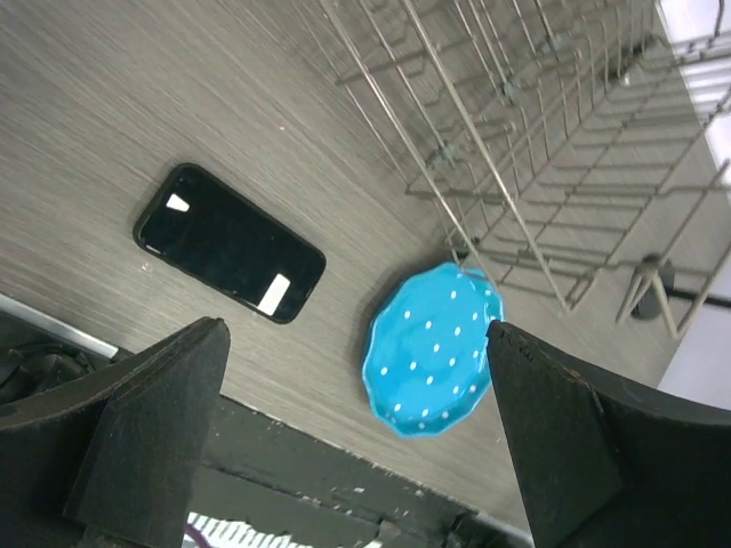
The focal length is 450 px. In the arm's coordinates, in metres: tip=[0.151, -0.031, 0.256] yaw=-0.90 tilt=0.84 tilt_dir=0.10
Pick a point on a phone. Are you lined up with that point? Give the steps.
Phone: pixel (199, 225)
Going straight down, the gripper lands at: (202, 247)
Offset right in the picture ~ -0.001 m
Offset up in the picture ~ 0.016 m
Picture right, in the arm's axes = (cos(yaw), sin(yaw)) = (cos(-0.90), sin(-0.90)) = (0.622, -0.783)
Picture up, in the arm's axes = (-sin(yaw), cos(yaw)) = (0.783, 0.622)
Move = offset right * picture right + offset up * picture up = -0.001 * (0.622, -0.783) + 0.016 * (0.783, 0.622) = (0.012, 0.011) m
Goal = tip + move = (0.151, -0.031) + (0.012, 0.011) = (0.163, -0.020) m
Distance to move = sqrt(0.012**2 + 0.011**2) = 0.016 m
Lined up (within 0.02 m)? 0.016 < 0.02, so yes
